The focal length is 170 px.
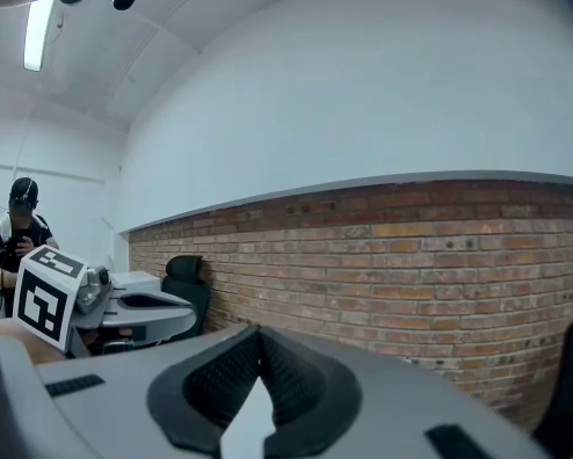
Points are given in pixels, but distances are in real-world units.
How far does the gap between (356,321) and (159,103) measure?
2.285 meters

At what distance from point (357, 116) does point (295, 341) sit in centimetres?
69.8

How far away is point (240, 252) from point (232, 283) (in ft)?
0.597

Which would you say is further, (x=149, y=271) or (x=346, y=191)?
(x=149, y=271)

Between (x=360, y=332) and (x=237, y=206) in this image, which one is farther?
(x=237, y=206)

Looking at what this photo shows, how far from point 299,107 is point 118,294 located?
0.801 metres

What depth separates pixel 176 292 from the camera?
2.933ft

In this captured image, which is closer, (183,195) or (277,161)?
(277,161)

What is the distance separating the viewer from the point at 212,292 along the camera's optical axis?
37.06 inches

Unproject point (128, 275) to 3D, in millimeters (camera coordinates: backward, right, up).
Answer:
(-958, -1147, -319)

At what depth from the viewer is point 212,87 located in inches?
35.40

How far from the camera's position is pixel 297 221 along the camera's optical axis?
76.5 centimetres

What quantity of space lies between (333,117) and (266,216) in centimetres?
50.5

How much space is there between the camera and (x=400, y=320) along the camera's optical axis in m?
0.550

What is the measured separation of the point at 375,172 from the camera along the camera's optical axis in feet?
1.704

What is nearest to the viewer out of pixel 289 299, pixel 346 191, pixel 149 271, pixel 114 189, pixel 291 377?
pixel 291 377

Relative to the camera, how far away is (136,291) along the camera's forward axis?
174 millimetres

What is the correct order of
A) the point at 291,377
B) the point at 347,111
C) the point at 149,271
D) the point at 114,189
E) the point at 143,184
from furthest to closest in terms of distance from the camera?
the point at 114,189 → the point at 149,271 → the point at 143,184 → the point at 347,111 → the point at 291,377

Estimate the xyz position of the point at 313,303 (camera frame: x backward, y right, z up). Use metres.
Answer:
(-0.700, 0.119, -0.309)

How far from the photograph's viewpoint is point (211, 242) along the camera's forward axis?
0.977m

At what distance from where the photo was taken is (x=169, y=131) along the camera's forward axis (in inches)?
42.13

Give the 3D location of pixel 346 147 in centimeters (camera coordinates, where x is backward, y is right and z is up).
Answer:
(-56.1, 20.4, 27.7)

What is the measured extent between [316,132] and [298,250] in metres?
0.475
